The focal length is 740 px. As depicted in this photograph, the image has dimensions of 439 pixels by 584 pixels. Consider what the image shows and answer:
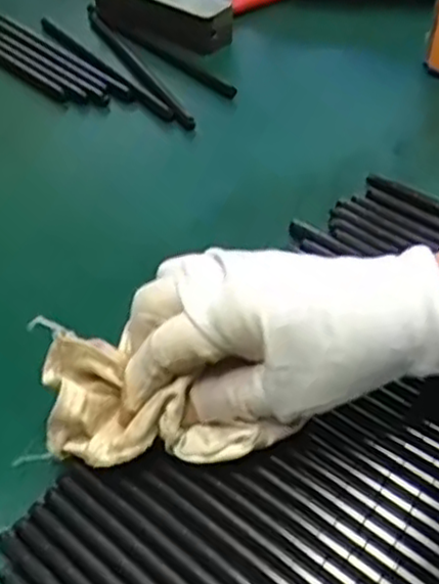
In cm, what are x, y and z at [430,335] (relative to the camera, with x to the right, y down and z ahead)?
(7.6, 1.6, 26.8)

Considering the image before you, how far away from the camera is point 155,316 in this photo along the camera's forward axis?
302 millimetres

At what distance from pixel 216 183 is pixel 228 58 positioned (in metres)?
0.143

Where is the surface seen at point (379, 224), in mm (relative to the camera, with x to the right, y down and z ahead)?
(89, -37, 411)

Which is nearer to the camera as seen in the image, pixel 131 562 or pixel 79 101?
pixel 131 562

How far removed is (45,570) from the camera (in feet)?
0.918

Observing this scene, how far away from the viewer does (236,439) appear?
29.7 cm

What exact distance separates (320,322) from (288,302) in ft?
0.048

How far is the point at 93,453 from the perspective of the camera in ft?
0.989

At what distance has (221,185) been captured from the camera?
18.33 inches

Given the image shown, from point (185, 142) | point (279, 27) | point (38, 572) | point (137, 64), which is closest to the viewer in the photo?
point (38, 572)

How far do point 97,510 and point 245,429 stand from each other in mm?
67

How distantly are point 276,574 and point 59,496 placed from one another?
9.3cm

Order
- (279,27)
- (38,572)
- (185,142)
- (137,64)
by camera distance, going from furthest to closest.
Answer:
1. (279,27)
2. (137,64)
3. (185,142)
4. (38,572)

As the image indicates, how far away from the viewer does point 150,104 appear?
1.672 ft

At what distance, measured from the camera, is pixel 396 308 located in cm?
26.7

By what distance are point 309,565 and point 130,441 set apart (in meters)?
0.083

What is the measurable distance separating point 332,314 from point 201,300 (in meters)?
0.051

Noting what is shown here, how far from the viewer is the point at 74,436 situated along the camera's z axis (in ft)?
1.013

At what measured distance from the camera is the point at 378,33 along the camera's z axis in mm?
594

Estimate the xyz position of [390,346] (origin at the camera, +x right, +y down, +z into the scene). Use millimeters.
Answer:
(62, 20, 268)

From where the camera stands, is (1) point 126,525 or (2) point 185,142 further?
(2) point 185,142
